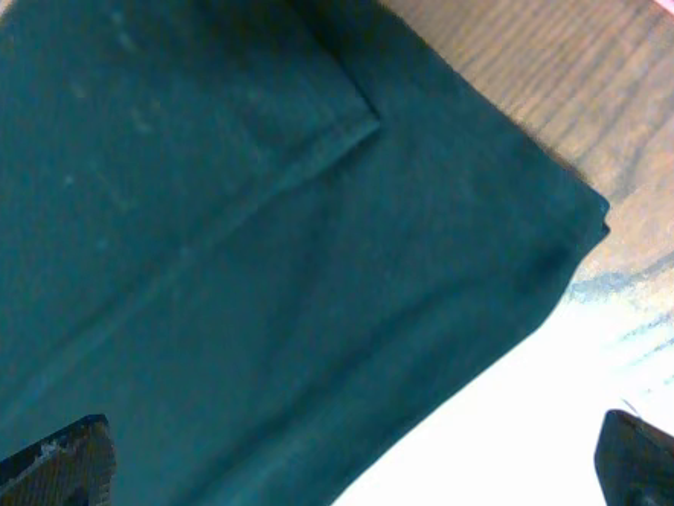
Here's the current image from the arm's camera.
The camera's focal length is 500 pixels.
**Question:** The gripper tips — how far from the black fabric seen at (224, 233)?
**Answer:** I'd put it at 0.172 m.

